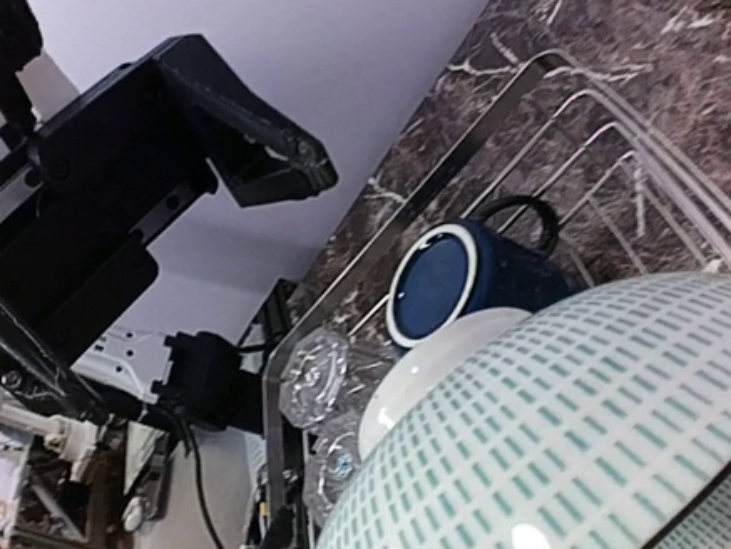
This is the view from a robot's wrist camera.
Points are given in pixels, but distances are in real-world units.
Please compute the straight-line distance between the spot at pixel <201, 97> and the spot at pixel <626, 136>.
About 31.1 cm, straight-line.
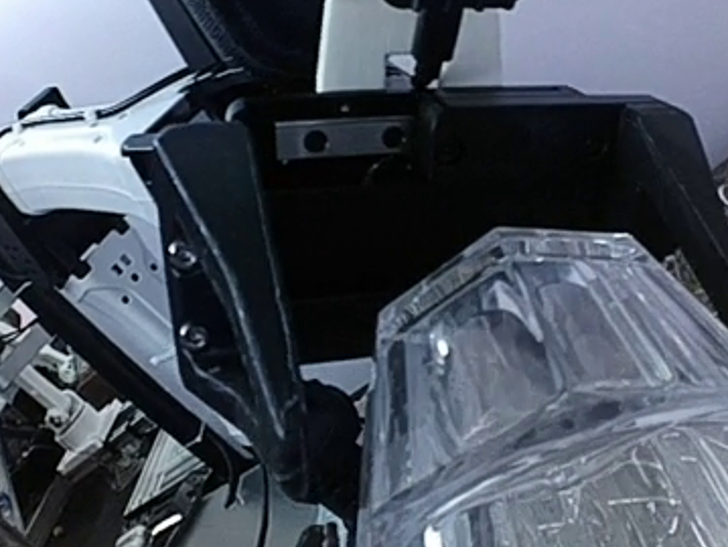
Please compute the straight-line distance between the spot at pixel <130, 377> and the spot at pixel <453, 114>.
About 71.9 cm, straight-line.
